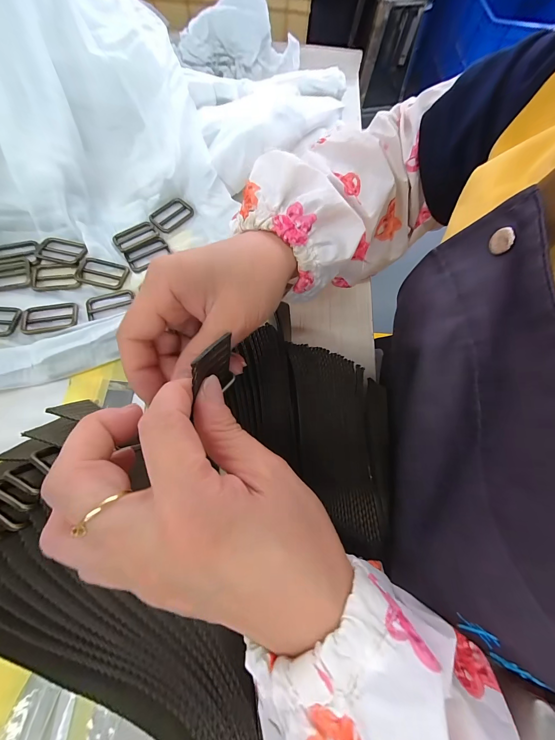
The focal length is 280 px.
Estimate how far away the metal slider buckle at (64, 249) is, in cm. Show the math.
Edges: (38, 246), (86, 254)
Physical span ~ 4.8 cm
Apparent span = sqrt((86 - 38)**2 + (254 - 246)**2) = 49 px
Distance = focal length * physical span / apparent span = 280 * 4.8 / 49 = 27.4 cm
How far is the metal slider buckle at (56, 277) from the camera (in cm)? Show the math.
Edges: (32, 278), (79, 278)
Physical span ~ 4.5 cm
Apparent span = 79 - 32 = 47 px
Distance = focal length * physical span / apparent span = 280 * 4.5 / 47 = 26.8 cm
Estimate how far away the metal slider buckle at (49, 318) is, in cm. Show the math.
Edges: (20, 322), (78, 315)
Physical span ~ 5.3 cm
Apparent span = sqrt((78 - 20)**2 + (322 - 315)**2) = 58 px
Distance = focal length * physical span / apparent span = 280 * 5.3 / 58 = 25.6 cm
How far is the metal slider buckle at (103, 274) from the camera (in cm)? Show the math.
Edges: (78, 268), (126, 280)
Physical span ~ 4.7 cm
Apparent span = sqrt((126 - 78)**2 + (280 - 268)**2) = 49 px
Distance = focal length * physical span / apparent span = 280 * 4.7 / 49 = 26.9 cm
